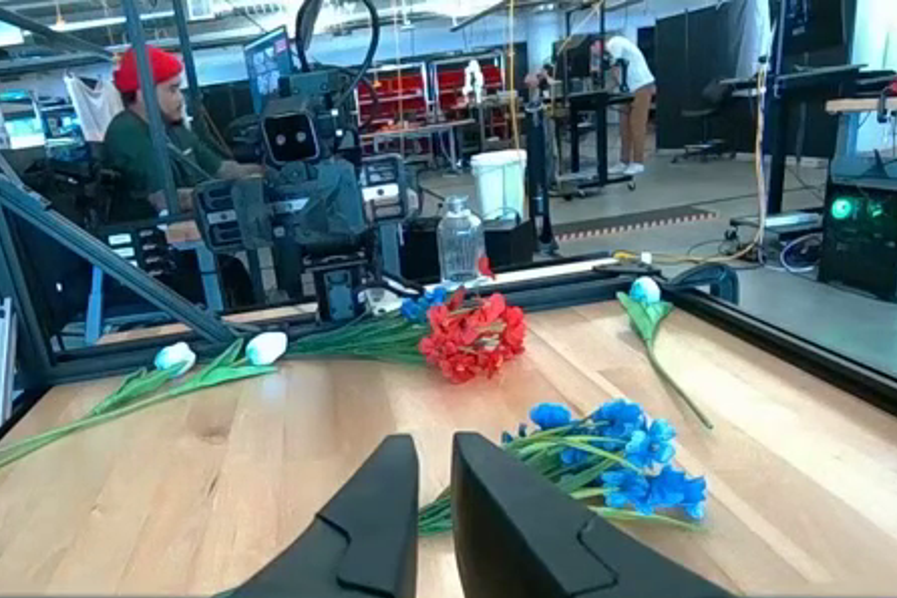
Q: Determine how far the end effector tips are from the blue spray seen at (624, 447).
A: ~31.9 cm
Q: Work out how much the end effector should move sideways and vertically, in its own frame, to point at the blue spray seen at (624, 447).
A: 14.7 cm to the right, then 13.0 cm down
